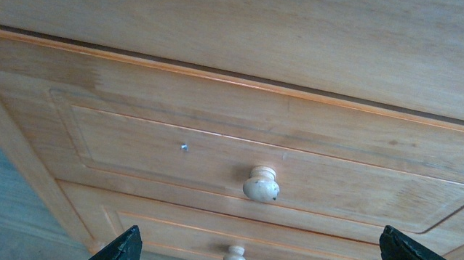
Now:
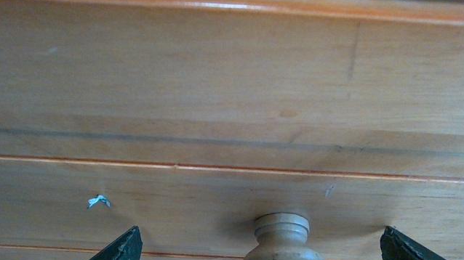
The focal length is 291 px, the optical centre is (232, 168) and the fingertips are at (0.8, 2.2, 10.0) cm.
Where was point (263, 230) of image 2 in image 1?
[254, 172]
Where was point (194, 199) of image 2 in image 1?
[226, 152]
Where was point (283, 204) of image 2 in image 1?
[264, 161]
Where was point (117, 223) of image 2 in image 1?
[184, 162]
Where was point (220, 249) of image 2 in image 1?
[230, 188]
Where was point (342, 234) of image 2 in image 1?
[292, 184]
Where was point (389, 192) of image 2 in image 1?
[309, 160]
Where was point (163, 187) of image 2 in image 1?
[214, 144]
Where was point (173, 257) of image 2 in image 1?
[203, 193]
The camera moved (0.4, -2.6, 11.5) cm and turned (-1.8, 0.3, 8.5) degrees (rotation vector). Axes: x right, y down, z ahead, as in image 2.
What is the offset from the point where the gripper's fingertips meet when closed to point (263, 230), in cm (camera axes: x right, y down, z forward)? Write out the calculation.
Same point in image 1: (254, 172)
Lens distortion: small
Without the rotation = (254, 172) rotated by (1.8, -0.3, -8.5) degrees = (252, 160)
Shift in y = 160 - 230 = -70 px
Pixels from centre = 160 - 168 = -8 px
Depth = (focal length * move down - pixels from centre * move ahead) / shift = (291 * (-2.6) - (-8) * 11.5) / (-70) = (-756.6 - (-92)) / (-70) = -664.6 / (-70) = 9.5 cm
Right of the camera = (x - centre x) * depth / focal length = (263 - 232) * 9.5 / 291 = 1.0 cm
Down from the camera = (y - centre y) * depth / focal length = (230 - 168) * 9.5 / 291 = 2.0 cm
From the fingertips = (right, down, depth) - fingertips = (1.0, 2.0, 9.5) - (0.8, 2.2, 10.0) = (0.2, -0.2, -0.5) cm
Would closing now pinch that exact spot? yes
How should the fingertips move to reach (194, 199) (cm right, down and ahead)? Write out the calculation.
Same point in image 1: (226, 152)
Lens distortion: small
Without the rotation = (226, 152) rotated by (1.8, -0.3, -8.5) degrees = (221, 144)
Shift in y = 144 - 199 = -55 px
Pixels from centre = 144 - 168 = -24 px
Depth = (focal length * move down - pixels from centre * move ahead) / shift = (291 * (-2.6) - (-24) * 11.5) / (-55) = (-756.6 - (-276)) / (-55) = -480.6 / (-55) = 8.7 cm
Right of the camera = (x - centre x) * depth / focal length = (194 - 232) * 8.7 / 291 = -1.1 cm
Down from the camera = (y - centre y) * depth / focal length = (199 - 168) * 8.7 / 291 = 0.9 cm
From the fingertips = (right, down, depth) - fingertips = (-1.1, 0.9, 8.7) - (0.8, 2.2, 10.0) = (-1.9, -1.3, -1.3) cm
Would closing now pinch that exact spot? maybe
